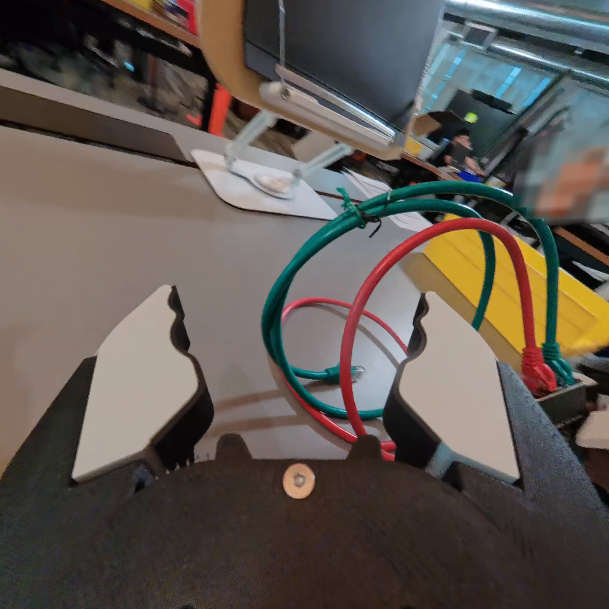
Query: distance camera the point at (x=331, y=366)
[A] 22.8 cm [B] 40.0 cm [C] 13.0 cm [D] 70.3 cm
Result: A
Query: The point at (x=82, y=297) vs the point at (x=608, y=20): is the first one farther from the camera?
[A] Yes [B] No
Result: B
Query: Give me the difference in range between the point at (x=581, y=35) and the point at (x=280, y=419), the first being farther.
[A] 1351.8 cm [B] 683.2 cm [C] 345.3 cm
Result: C
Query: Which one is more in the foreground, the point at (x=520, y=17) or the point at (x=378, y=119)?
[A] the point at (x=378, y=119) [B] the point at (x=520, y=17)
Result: A
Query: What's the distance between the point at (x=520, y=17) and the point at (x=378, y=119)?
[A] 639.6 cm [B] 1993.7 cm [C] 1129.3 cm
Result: A
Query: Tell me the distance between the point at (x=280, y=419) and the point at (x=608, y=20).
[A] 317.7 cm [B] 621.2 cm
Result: B
